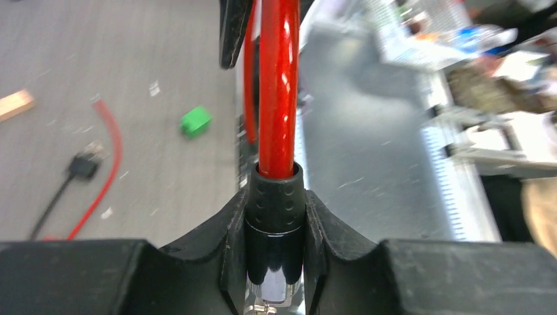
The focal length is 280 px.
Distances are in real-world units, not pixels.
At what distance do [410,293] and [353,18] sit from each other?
89.0 cm

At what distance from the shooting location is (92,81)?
0.487 metres

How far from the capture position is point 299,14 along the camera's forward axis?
8.7 centimetres

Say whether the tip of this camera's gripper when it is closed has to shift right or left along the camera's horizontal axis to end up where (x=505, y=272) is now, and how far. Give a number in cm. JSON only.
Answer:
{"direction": "right", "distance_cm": 2.9}

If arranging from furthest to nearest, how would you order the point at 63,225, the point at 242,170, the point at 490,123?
the point at 490,123 → the point at 242,170 → the point at 63,225

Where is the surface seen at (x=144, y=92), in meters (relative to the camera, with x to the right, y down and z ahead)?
(-0.241, -0.120, 0.509)

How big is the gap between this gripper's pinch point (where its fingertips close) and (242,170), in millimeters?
364

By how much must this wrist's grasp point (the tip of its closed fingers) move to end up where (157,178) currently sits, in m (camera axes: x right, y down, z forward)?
(-0.191, 0.013, 0.307)

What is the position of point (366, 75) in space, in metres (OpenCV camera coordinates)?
(0.224, -0.212, 0.720)

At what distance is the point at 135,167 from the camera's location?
452 mm

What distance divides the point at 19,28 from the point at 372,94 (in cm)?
71.2

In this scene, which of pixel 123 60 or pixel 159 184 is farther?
pixel 123 60

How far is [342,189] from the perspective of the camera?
55.5 centimetres

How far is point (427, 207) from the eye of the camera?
1.986 feet

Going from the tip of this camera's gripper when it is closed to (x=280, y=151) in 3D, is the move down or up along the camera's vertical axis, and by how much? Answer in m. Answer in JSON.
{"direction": "up", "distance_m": 0.021}

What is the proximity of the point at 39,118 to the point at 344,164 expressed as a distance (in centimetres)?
53.2

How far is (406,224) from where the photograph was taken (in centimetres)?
56.7

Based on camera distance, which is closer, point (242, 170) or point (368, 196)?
point (242, 170)

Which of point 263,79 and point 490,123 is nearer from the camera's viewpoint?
point 263,79

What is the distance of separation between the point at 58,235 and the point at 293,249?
1.366 ft

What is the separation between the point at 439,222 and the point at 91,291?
68.5 centimetres

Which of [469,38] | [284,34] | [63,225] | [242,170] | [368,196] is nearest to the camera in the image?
[284,34]

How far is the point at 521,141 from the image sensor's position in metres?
0.759

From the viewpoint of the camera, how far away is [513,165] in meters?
0.771

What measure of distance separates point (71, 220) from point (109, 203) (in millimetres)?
51

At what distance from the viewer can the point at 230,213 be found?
0.103m

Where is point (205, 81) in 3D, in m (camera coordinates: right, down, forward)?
(-0.144, -0.154, 0.561)
